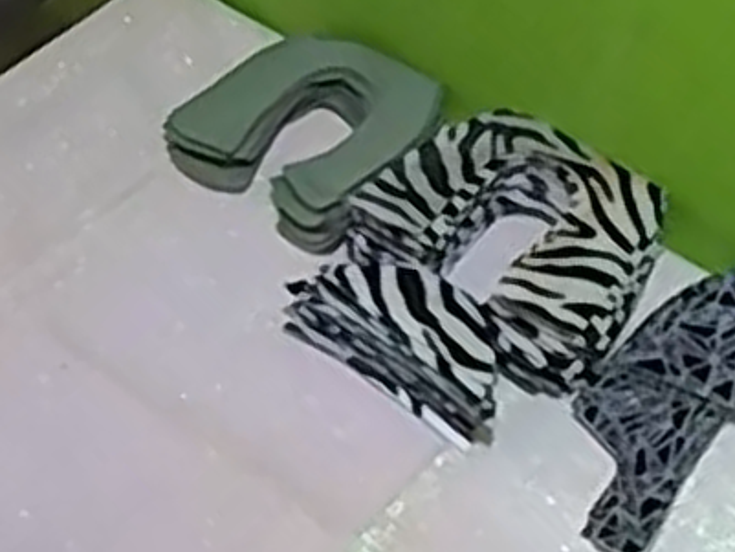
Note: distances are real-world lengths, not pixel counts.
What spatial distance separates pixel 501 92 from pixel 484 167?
0.059 metres

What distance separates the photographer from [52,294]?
79.5 centimetres

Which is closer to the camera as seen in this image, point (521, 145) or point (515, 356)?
point (515, 356)

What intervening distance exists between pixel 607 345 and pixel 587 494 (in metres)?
0.083

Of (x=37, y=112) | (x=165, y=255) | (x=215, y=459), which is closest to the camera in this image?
(x=215, y=459)

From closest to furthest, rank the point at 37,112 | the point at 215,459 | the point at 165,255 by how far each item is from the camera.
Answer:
the point at 215,459
the point at 165,255
the point at 37,112

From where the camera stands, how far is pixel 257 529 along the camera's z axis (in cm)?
69.3

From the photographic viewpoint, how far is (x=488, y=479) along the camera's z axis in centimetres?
71.3

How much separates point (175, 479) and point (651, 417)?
25.6cm

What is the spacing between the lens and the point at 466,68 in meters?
0.844

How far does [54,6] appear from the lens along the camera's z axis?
3.305 ft

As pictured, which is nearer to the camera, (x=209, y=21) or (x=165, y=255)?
(x=165, y=255)

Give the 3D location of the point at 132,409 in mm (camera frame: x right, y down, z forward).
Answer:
(-132, 75, 735)

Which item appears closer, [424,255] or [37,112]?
[424,255]

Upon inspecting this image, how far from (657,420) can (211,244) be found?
0.280m

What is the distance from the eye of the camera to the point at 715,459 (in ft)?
2.341

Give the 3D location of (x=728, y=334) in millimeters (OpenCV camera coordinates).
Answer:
(194, 30, 738)

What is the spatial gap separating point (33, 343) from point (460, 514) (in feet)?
0.881

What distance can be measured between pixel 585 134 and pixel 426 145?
9.6cm

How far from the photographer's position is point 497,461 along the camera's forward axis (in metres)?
0.720

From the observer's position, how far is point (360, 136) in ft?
2.805

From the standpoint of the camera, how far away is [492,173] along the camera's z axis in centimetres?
81.0

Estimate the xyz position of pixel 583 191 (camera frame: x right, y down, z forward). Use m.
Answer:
(0.126, -0.050, 0.779)
